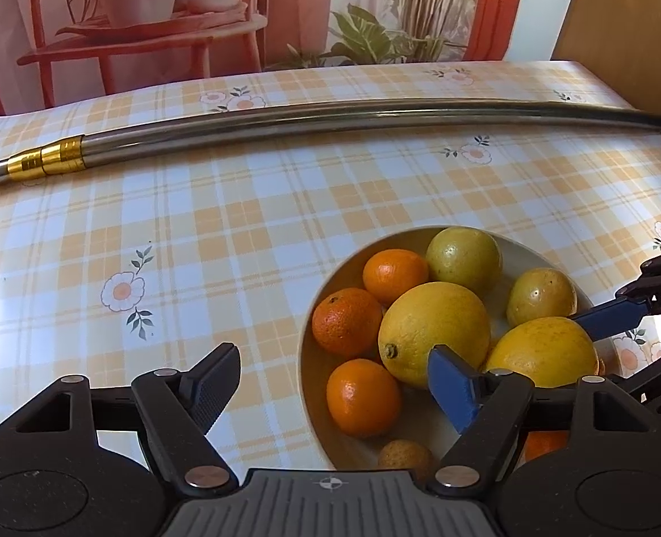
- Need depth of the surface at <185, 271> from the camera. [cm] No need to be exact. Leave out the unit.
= 27
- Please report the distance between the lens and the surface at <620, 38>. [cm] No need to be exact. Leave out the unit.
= 52
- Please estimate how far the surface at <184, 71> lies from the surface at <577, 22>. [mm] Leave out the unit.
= 720
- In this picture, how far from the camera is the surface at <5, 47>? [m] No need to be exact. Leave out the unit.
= 0.52
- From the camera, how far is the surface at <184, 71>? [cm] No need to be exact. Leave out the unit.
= 68
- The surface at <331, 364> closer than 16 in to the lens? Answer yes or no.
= Yes.
